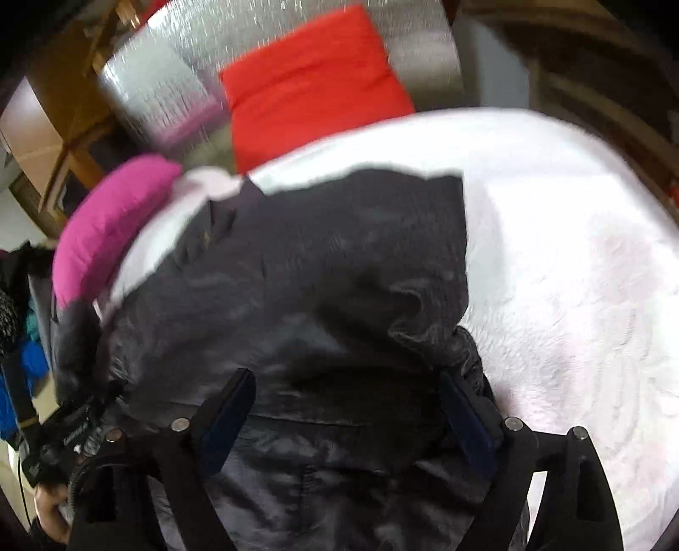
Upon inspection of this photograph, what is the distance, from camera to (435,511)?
0.276 ft

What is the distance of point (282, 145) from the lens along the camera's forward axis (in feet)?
1.473

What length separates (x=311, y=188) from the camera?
10.07 inches

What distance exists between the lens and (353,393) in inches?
5.12

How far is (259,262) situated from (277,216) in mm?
66

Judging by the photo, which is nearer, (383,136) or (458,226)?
(458,226)

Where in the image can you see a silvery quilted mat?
(153, 93)

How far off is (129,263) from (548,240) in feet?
2.106

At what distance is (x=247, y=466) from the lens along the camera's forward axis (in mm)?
122

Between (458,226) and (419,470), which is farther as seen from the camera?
(458,226)

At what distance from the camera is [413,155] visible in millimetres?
275

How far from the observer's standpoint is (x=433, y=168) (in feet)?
0.809

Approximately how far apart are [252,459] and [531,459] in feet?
0.456

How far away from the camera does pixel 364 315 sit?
0.478 feet

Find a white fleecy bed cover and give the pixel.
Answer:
[573,263]

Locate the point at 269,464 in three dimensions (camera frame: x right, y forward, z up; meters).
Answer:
(-0.042, 0.121, -0.094)

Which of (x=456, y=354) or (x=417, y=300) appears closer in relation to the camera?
(x=456, y=354)

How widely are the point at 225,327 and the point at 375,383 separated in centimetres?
12.3

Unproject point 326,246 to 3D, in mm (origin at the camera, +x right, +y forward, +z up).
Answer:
(-13, 193, 39)
